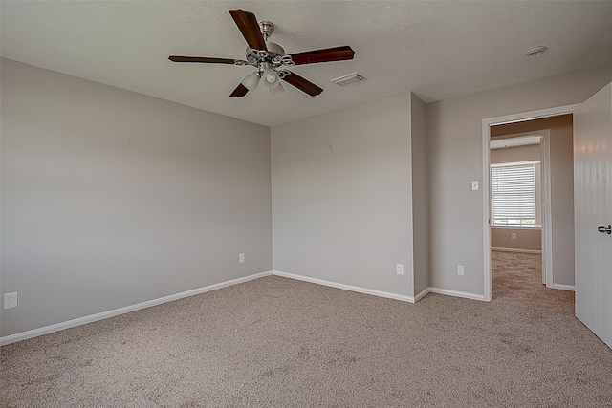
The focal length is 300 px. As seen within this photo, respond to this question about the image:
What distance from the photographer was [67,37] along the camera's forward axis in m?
2.26

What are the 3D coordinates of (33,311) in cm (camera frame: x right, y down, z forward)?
(-240, 94, 268)

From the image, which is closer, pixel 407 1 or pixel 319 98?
pixel 407 1

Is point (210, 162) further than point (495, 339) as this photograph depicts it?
Yes

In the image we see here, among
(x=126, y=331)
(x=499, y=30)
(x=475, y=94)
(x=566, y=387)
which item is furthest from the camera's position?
(x=475, y=94)

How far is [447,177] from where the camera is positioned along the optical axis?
3.70m

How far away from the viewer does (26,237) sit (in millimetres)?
2650

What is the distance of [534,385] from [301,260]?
3.07m

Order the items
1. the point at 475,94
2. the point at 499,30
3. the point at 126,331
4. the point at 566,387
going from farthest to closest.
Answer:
the point at 475,94 → the point at 126,331 → the point at 499,30 → the point at 566,387

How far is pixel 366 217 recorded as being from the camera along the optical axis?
381cm

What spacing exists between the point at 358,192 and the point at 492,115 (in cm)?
173

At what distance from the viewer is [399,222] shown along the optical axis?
3523mm

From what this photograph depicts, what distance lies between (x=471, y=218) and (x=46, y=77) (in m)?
4.54

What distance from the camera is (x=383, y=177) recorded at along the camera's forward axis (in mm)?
3646

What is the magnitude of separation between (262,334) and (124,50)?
103 inches

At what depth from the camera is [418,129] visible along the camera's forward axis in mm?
3635

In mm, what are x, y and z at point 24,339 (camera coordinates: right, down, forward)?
(-2415, 1164, 2607)

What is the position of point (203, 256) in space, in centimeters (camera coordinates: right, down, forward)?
(-135, 69, 398)

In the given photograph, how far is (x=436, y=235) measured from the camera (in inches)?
149

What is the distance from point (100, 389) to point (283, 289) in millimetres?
2322

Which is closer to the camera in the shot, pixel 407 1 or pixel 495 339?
pixel 407 1

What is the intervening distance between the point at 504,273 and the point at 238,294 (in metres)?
4.07

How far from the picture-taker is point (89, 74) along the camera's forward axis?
2.88 meters
